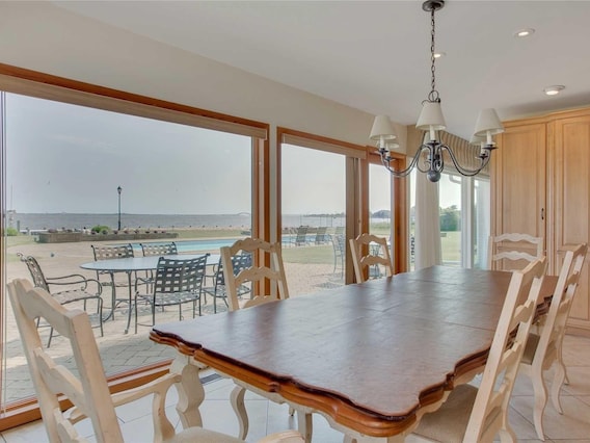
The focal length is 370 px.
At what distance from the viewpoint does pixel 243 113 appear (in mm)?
3242

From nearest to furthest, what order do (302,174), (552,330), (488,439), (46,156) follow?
(488,439) → (552,330) → (46,156) → (302,174)

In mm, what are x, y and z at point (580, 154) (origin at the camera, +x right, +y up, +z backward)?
(2860, 672, -3710)

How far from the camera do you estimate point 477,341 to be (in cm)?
132

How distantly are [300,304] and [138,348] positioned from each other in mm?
1757

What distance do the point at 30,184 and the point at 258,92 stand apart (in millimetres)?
1908

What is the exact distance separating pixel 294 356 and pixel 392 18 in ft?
6.97

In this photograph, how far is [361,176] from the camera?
15.0ft

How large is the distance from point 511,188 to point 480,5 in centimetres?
256

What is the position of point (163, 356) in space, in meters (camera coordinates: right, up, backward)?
(-1.03, -1.06, -2.95)

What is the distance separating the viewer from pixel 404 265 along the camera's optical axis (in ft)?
16.9

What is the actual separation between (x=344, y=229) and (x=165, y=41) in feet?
9.04

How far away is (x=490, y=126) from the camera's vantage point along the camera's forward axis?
216 cm

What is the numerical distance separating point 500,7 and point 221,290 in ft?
9.67

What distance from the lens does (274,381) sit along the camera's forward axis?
41.9 inches

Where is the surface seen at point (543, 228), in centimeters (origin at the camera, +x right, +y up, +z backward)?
(265, -7, -394)

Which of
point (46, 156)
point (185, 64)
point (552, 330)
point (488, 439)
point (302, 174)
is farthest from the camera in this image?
point (302, 174)

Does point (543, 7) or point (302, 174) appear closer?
point (543, 7)

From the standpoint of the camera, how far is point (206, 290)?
3.41 meters

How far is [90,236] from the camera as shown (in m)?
2.60

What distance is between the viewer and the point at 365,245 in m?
4.37

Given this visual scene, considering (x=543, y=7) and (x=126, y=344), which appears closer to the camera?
(x=543, y=7)

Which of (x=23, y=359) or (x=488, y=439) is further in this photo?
(x=23, y=359)
